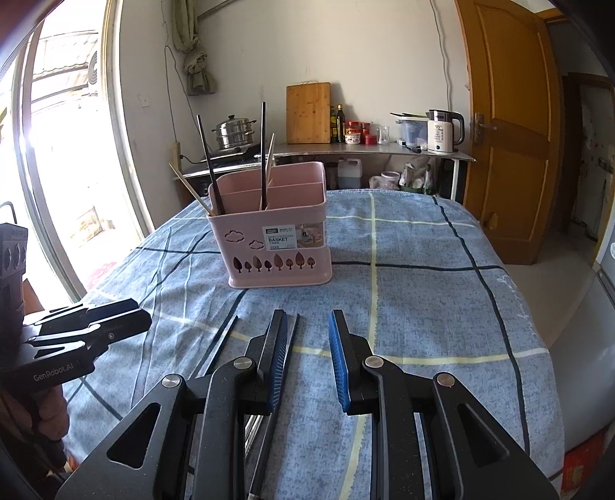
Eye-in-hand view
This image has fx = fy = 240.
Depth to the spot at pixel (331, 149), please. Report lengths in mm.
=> 1188
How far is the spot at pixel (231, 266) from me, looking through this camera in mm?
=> 304
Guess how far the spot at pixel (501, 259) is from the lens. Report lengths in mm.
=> 1258
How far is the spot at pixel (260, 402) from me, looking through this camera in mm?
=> 61
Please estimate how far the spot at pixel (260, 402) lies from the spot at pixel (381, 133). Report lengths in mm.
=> 1564
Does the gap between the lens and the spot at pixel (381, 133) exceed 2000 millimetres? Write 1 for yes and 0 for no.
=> 0
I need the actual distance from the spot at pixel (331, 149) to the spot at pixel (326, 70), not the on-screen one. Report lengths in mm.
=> 641
